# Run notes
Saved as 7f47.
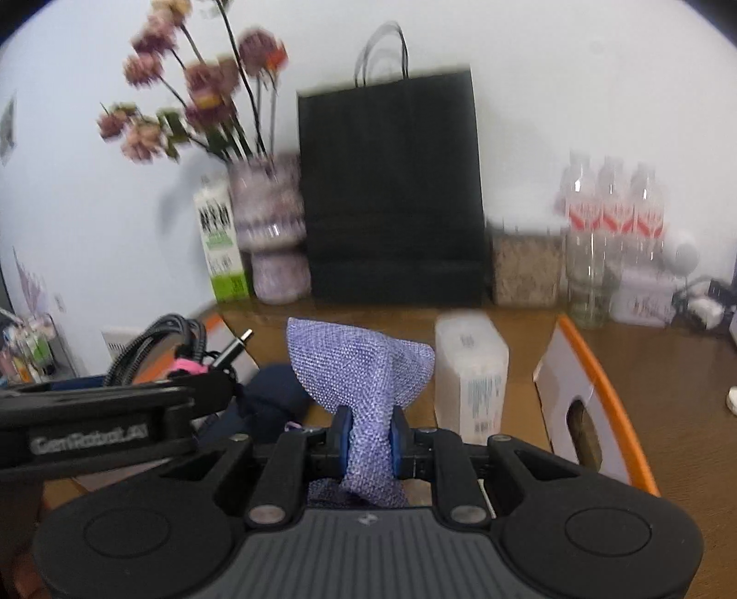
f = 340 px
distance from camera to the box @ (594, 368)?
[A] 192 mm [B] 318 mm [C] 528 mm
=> A
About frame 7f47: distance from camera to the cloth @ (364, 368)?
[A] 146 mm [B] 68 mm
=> A
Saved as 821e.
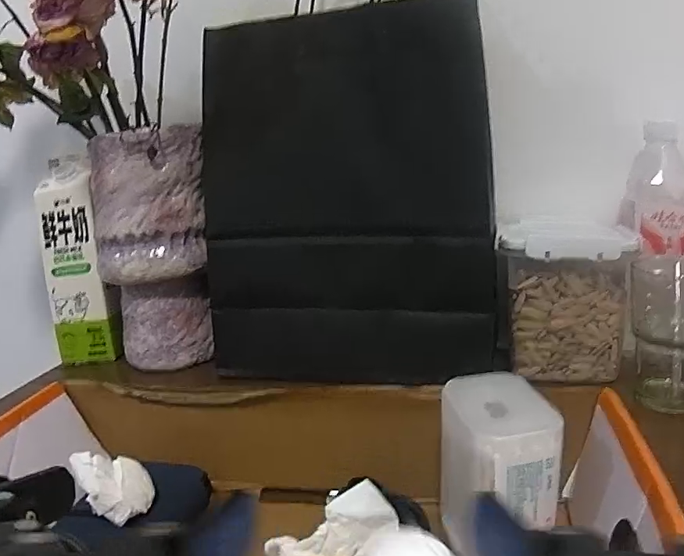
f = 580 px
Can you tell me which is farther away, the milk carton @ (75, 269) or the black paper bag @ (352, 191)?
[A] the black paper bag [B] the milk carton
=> B
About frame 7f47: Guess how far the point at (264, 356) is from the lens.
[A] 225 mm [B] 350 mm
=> B
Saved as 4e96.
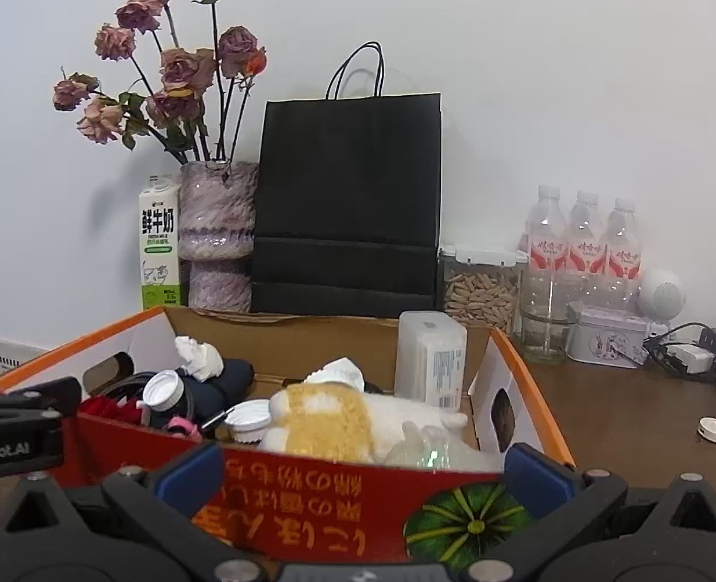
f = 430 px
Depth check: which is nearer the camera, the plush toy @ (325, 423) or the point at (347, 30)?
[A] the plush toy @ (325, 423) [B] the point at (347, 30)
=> A
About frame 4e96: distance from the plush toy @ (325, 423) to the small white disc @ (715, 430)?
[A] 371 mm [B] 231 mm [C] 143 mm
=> A
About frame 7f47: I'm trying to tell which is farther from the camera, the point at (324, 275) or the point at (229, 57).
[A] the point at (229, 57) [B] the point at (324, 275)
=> B
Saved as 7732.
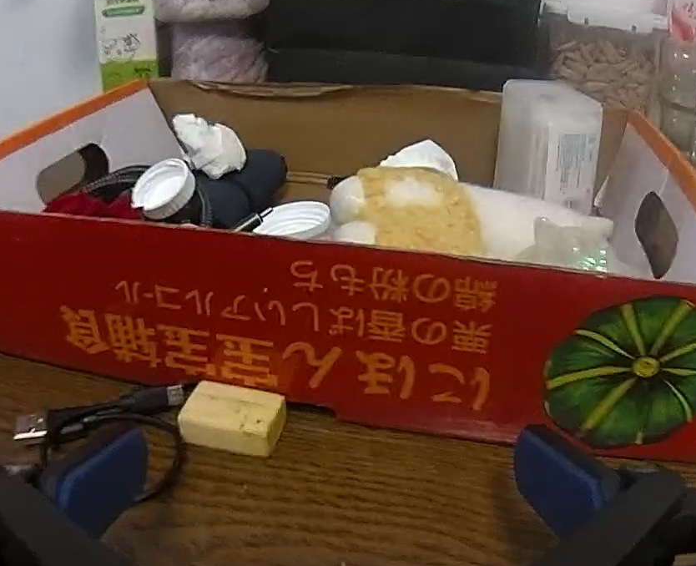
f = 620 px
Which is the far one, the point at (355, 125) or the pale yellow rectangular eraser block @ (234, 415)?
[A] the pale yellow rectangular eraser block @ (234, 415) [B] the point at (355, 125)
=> B
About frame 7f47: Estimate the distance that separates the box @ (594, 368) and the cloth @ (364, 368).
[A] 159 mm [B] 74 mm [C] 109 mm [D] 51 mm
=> A
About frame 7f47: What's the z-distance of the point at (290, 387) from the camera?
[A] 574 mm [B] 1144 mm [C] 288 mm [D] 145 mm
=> C
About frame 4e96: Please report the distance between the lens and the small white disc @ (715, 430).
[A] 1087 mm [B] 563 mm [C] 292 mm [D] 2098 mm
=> C
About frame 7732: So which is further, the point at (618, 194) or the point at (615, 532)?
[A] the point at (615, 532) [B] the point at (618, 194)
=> B
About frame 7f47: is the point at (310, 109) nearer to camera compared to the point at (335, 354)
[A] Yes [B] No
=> B
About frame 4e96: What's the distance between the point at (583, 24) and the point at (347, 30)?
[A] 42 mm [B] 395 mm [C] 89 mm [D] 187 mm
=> B
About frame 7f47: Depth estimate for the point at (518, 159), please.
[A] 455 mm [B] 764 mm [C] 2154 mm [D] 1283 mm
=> A
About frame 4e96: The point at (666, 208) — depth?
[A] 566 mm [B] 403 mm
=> A
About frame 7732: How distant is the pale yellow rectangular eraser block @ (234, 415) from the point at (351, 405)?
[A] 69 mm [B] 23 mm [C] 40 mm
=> C
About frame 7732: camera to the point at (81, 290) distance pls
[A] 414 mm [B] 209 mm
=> B
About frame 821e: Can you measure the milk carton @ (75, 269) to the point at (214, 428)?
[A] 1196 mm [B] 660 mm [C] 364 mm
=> C
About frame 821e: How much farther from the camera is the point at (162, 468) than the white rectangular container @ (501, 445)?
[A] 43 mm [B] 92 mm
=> B
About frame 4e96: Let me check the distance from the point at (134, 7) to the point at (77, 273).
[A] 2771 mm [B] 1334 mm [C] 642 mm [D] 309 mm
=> C
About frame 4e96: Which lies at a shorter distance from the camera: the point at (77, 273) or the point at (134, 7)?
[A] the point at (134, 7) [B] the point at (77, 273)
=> A
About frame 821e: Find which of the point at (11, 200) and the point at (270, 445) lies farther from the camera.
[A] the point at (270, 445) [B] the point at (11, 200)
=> B
